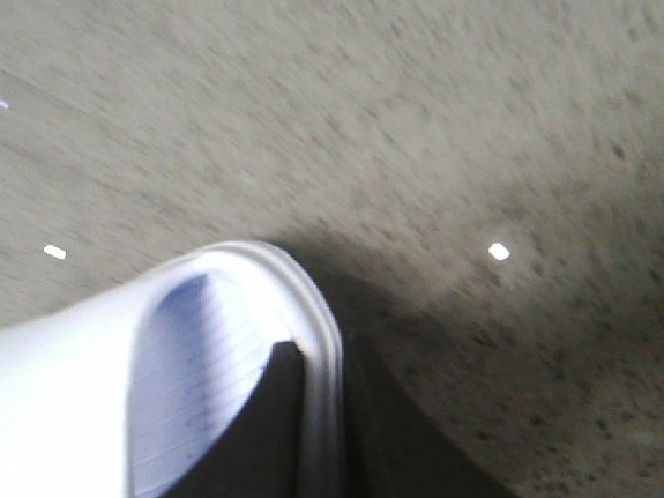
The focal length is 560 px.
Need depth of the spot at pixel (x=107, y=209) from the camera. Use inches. 9.7 inches
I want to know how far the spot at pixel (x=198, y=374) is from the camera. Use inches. 5.2 inches
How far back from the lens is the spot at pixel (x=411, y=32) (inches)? 7.1 inches
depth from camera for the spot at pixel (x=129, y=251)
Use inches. 9.2 inches
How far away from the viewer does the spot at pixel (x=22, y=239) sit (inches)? 11.0 inches
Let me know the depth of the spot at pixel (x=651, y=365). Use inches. 5.0 inches
